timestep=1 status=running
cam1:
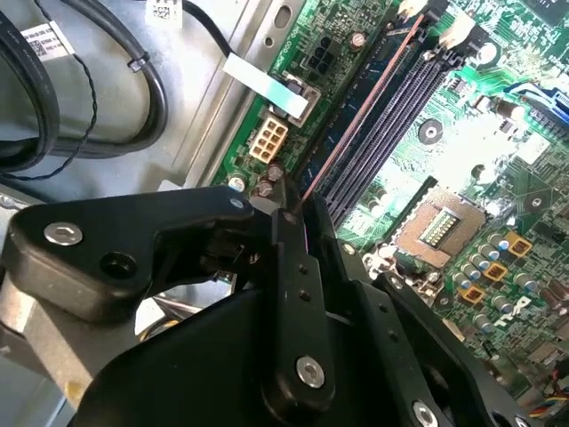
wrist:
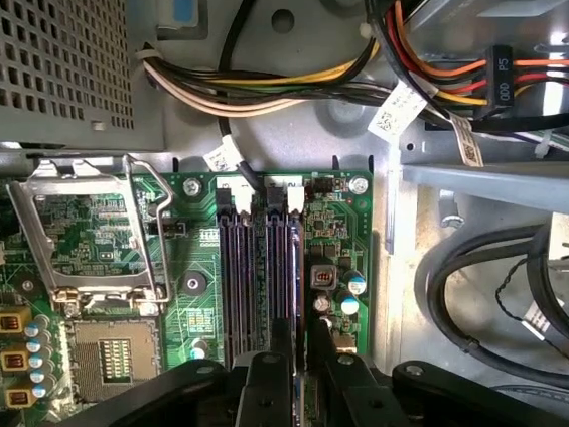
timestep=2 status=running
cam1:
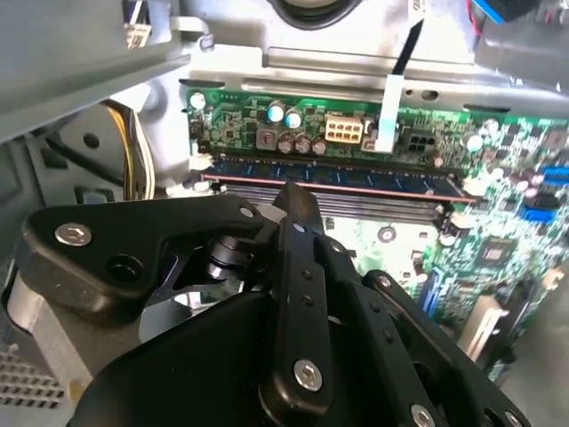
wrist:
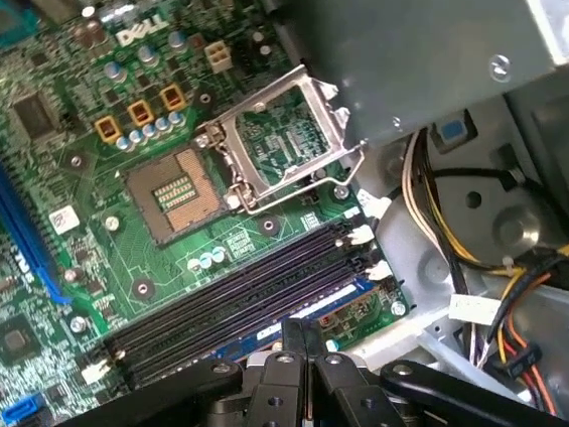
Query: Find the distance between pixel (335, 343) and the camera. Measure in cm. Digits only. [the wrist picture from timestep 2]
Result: 21.1
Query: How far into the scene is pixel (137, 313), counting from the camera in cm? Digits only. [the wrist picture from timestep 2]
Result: 20.9
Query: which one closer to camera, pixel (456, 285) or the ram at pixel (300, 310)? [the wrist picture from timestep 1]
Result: ram at pixel (300, 310)
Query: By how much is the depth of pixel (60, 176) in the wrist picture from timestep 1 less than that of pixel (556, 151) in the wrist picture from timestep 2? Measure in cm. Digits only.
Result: 7.8
